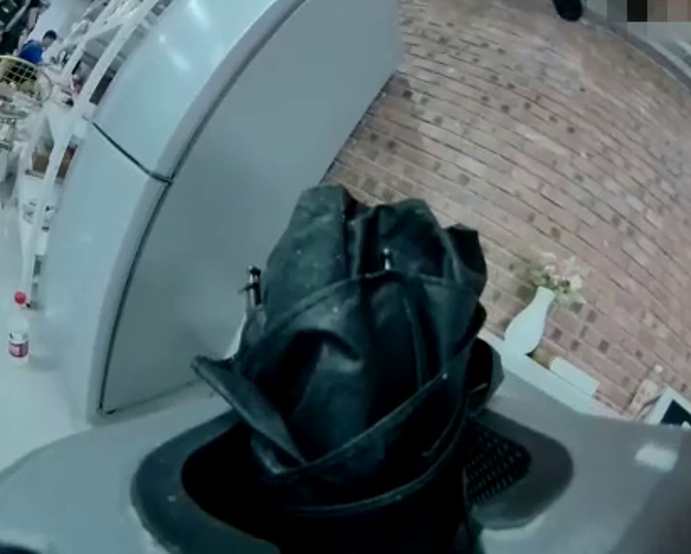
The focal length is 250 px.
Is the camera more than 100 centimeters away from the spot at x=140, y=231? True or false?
False
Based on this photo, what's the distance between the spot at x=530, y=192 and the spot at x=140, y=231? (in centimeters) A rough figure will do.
108 centimeters
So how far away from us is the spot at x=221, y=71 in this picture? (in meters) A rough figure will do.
0.35 meters
